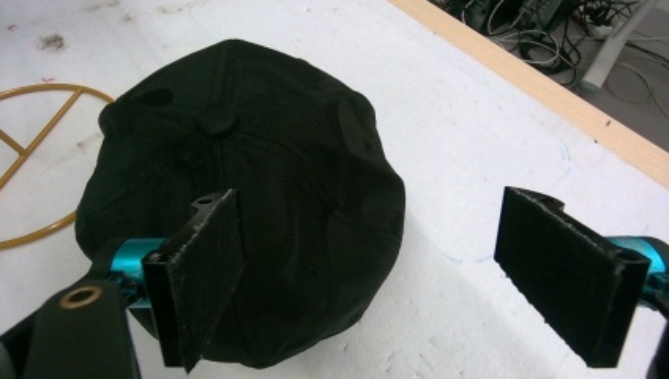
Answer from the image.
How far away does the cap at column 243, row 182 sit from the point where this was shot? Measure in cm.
14.4 cm

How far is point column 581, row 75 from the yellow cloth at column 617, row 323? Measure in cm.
This image doesn't seem to have a yellow cloth in it.

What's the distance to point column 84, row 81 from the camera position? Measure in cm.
31.6 cm

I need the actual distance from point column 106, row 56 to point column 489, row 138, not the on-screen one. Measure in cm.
37.6 cm

